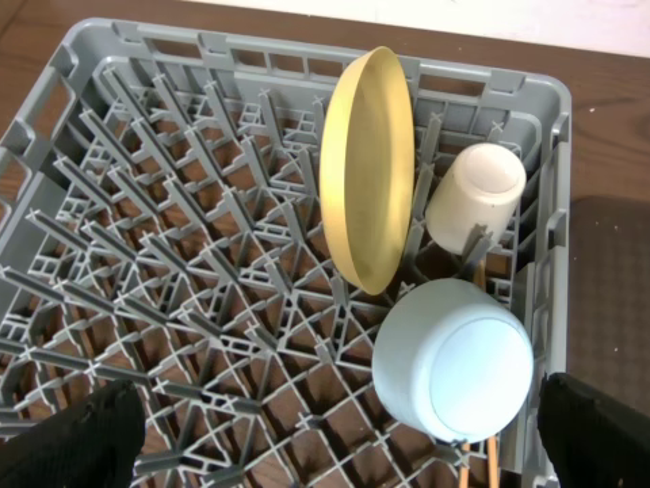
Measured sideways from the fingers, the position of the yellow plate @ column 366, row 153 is 0.026 meters to the right.
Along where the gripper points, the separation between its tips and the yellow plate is 0.298 meters.
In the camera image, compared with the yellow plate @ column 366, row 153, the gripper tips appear lower.
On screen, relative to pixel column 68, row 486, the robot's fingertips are higher.
